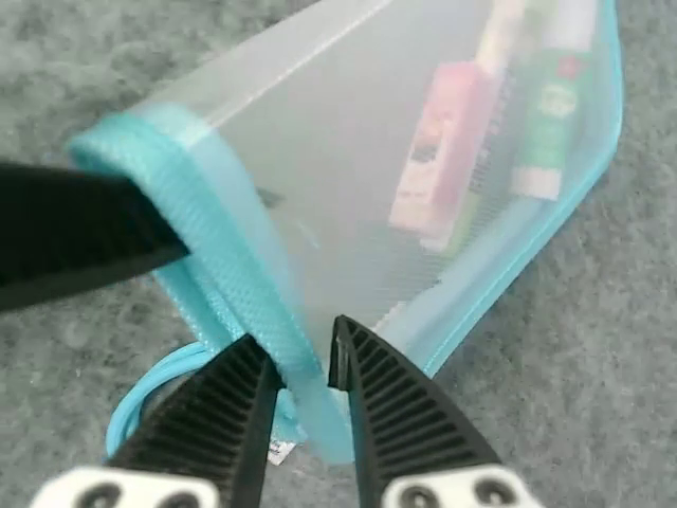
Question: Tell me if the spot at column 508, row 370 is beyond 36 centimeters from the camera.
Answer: no

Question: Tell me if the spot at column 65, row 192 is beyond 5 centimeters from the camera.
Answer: yes

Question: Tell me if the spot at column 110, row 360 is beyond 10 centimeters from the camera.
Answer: yes

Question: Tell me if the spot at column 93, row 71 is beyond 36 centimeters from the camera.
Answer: no

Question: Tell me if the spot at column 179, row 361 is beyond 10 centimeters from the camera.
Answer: yes

